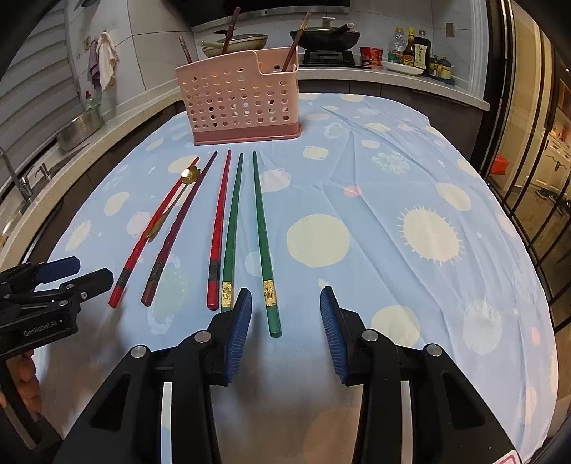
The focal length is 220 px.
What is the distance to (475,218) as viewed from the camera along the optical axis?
0.18m

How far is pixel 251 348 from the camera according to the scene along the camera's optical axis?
0.410 feet

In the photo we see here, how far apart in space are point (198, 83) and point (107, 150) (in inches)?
15.97

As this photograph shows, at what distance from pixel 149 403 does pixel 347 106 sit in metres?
0.53

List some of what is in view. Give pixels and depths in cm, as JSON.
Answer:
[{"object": "gold flower-bowled spoon", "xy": [190, 175], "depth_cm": 24.9}, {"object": "pink perforated utensil holder", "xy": [242, 104], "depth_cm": 27.4}, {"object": "blue cloth", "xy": [375, 221], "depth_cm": 18.6}]

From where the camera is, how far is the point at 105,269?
13.2 centimetres

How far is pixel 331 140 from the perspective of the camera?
29.7cm

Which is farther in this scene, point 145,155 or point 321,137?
point 145,155

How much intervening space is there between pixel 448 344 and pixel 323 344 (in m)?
0.09

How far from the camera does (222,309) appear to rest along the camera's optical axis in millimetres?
141

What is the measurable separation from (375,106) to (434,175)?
29.4 cm

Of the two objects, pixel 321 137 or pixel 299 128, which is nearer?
pixel 321 137

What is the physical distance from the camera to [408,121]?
0.36 meters

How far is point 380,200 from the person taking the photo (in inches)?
8.03

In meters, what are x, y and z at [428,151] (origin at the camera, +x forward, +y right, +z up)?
(0.274, 0.221, 0.138)

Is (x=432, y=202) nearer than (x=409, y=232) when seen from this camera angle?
No

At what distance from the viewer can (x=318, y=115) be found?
379 millimetres

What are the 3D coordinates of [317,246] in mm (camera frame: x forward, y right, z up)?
(174, 24, -5)
